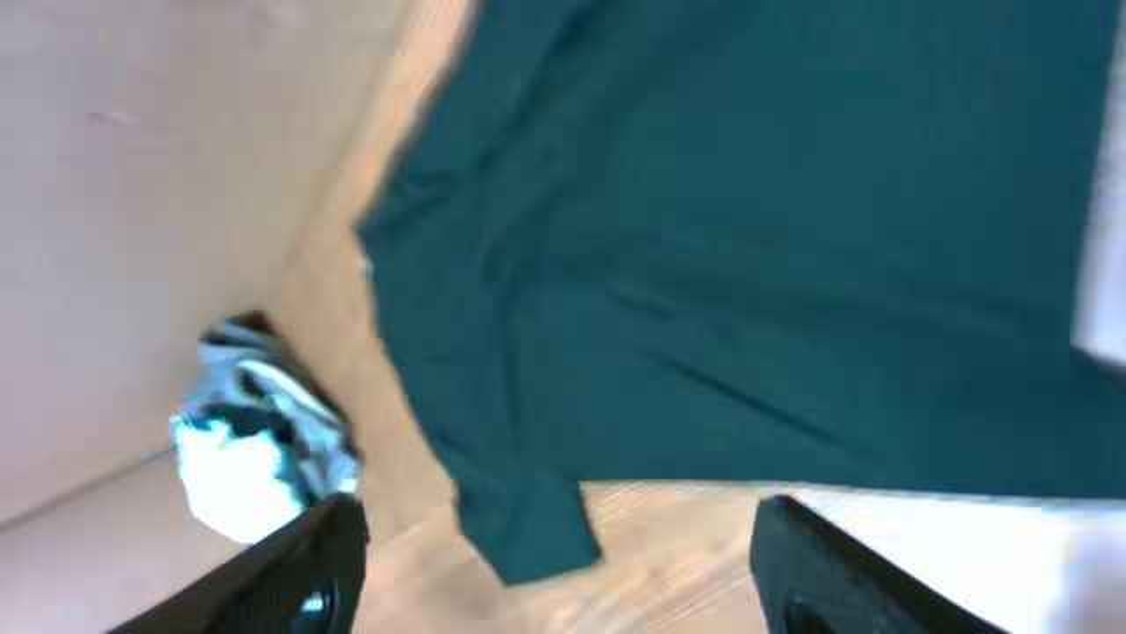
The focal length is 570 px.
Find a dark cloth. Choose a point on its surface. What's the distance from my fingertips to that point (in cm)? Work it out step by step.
Where the fingertips would meet: pixel (556, 524), depth ≈ 9.5 cm
Dark cloth: pixel (722, 231), depth ≈ 40.1 cm
Ahead = object depth − fingertip depth = 40.1 − 9.5 = 30.6 cm
Right of the fingertips ≈ 11.6 cm
Down from the fingertips ≈ -9.3 cm
Total distance = √(ahead² + right² + down²) = √(30.6² + 11.6² + (-9.3)²) = 34.0 cm
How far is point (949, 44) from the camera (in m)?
0.304
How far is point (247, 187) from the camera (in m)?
0.576
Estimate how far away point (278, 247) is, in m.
0.699
